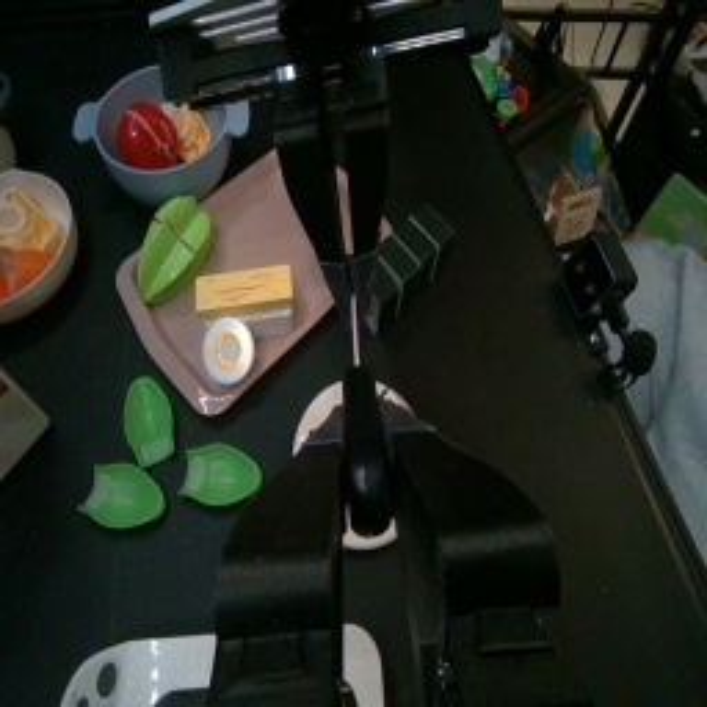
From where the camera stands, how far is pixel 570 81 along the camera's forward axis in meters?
0.967

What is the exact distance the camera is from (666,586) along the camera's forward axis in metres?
0.303

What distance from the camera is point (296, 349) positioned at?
351 mm

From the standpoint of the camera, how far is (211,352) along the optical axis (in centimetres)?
32.4

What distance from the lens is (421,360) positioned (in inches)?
13.99

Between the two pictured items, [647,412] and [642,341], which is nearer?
[642,341]

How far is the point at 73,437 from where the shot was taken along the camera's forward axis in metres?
0.310

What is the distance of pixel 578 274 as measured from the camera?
38.4 cm

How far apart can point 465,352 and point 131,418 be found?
0.262 metres

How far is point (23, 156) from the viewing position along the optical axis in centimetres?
42.0

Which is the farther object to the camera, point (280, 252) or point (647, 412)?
point (647, 412)

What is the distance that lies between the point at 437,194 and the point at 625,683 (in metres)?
0.335

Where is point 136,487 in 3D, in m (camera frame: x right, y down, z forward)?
(-0.149, 0.067, 0.293)

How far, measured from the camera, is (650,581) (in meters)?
0.304

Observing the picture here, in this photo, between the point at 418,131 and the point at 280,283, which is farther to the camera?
the point at 418,131

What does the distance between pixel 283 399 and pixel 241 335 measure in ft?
0.157

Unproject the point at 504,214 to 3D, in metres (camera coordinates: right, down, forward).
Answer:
(0.150, -0.108, 0.433)

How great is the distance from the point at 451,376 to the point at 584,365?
0.121 meters

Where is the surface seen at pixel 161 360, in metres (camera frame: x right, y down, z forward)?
(-0.148, 0.002, 0.330)

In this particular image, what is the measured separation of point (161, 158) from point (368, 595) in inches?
12.83

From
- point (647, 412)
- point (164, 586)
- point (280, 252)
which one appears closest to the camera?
point (164, 586)

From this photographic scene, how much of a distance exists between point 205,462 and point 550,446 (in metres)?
0.260

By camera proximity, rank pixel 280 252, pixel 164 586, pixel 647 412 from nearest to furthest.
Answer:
1. pixel 164 586
2. pixel 280 252
3. pixel 647 412
